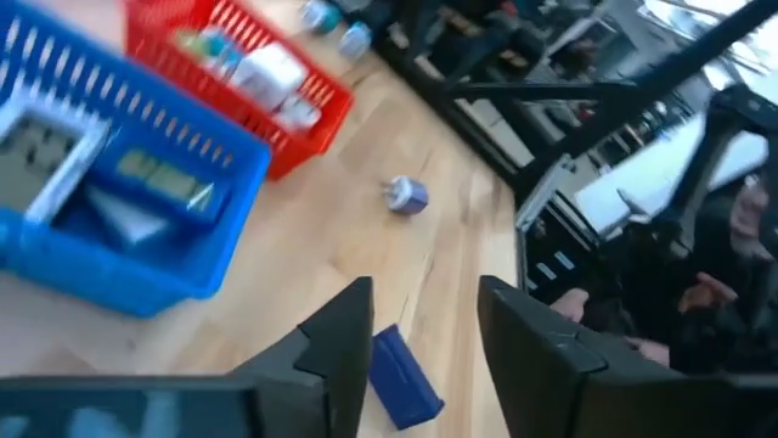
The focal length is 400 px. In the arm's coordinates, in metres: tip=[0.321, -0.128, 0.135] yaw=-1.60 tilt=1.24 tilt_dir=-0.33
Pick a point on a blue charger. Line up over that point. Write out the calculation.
Blue charger: at (411, 402)
Spot straight below the gripper: (214, 426)
Gap right in the picture: about 0.109 m
Gap up in the picture: about 0.031 m
Picture right, in the arm's axes = (cos(yaw), sin(yaw)) = (cos(-1.60), sin(-1.60)) = (-0.029, -1.000)
Picture up, in the arm's axes = (-sin(yaw), cos(yaw)) = (1.000, -0.029)
Move = gap right * picture right + gap up * picture up = 0.109 * (-0.029, -1.000) + 0.031 * (1.000, -0.029) = (0.028, -0.110) m
Target = tip + move = (0.321, -0.128) + (0.028, -0.110) = (0.349, -0.238) m
Distance to move = sqrt(0.028^2 + (-0.110)^2) = 0.114 m
Lined up before moving (within 0.02 m)? 0.114 >= 0.02, so no
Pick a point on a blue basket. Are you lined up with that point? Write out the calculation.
Blue basket: at (52, 62)
Spot straight below the gripper: (214, 426)
Gap right in the picture: about -0.145 m
Gap up in the picture: about 0.134 m
Picture right, in the arm's axes = (cos(yaw), sin(yaw)) = (cos(-1.60), sin(-1.60)) = (-0.029, -1.000)
Picture up, in the arm's axes = (-sin(yaw), cos(yaw)) = (1.000, -0.029)
Move = gap right * picture right + gap up * picture up = -0.145 * (-0.029, -1.000) + 0.134 * (1.000, -0.029) = (0.138, 0.141) m
Target = tip + move = (0.321, -0.128) + (0.138, 0.141) = (0.459, 0.013) m
Distance to move = sqrt(0.138^2 + 0.141^2) = 0.197 m
Lined up (within 0.02 m)? 0.197 >= 0.02, so no
